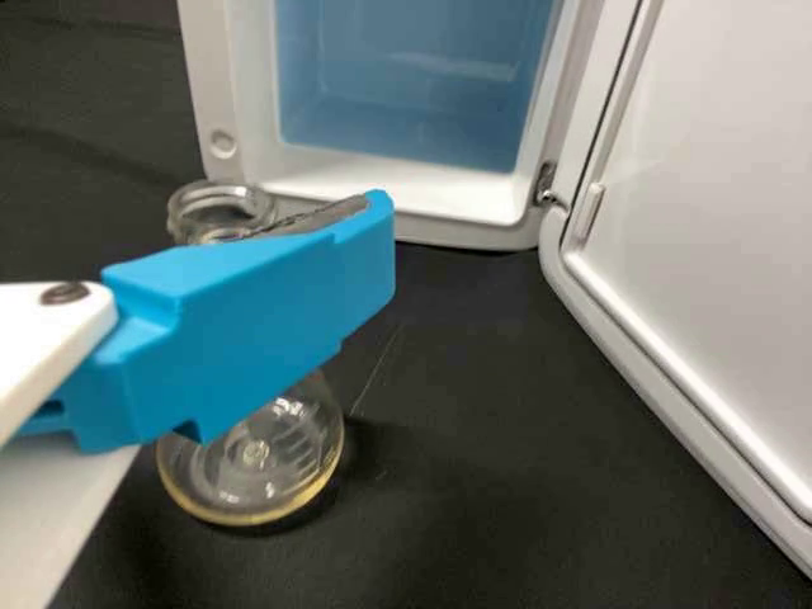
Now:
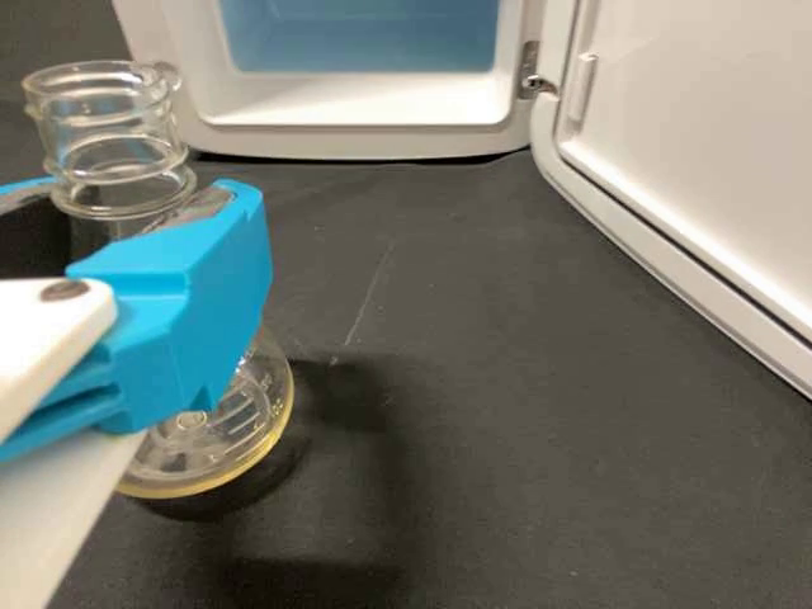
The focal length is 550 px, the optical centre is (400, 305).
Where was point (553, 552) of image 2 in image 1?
out of view
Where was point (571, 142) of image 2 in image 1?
[575, 255]
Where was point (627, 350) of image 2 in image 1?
[604, 457]
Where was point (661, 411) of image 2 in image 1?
[628, 520]
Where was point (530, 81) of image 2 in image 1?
[544, 197]
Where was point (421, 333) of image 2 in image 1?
[420, 412]
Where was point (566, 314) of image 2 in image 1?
[553, 413]
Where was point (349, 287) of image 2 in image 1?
[359, 358]
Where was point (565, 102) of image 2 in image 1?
[572, 220]
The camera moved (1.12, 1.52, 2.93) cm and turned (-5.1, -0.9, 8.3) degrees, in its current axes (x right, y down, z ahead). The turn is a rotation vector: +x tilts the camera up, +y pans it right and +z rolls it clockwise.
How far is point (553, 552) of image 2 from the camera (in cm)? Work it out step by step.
Same point in image 1: out of view, so can't triangulate
Depth ≈ 19.4 cm
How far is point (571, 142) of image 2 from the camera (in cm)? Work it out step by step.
Same point in image 1: (575, 255)
Lens distortion: small
Without the rotation = (575, 255) rotated by (5.1, 0.9, -8.3) degrees = (574, 179)
Shift in y = 179 - 142 = 37 px
Pixels from centre = 179 - 305 = -126 px
Depth = (focal length × move down - pixels from centre × move ahead) / shift = (550 × 1.52 - (-126) × 2.93) / 37 = (836 - (-369.18)) / 37 = 1205.18 / 37 = 32.6 cm
